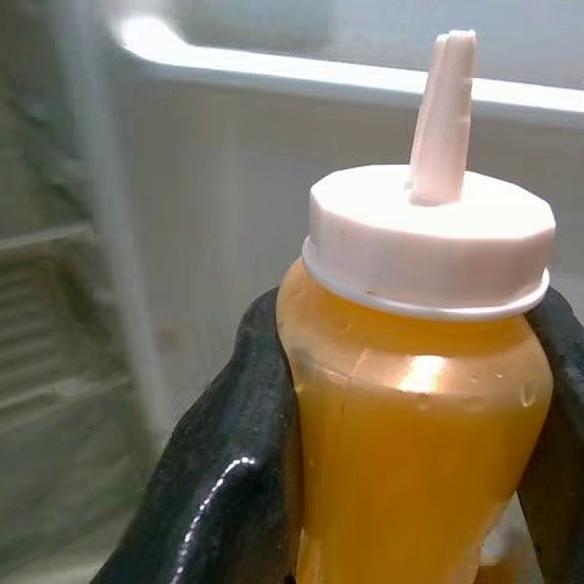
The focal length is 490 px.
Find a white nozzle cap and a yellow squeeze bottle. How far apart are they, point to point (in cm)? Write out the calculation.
White nozzle cap: pixel (430, 238), depth ≈ 5.5 cm
Yellow squeeze bottle: pixel (420, 366), depth ≈ 5.8 cm
Gap across the image ≈ 1.5 cm
Depth gap = 5.8 - 5.5 = 0.3 cm
Distance = sqrt(gap across the image^2 + depth gap^2) = sqrt(1.5^2 + 0.3^2) = 1.5 cm
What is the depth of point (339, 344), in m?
0.061
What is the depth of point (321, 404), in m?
0.061
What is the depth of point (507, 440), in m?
0.062
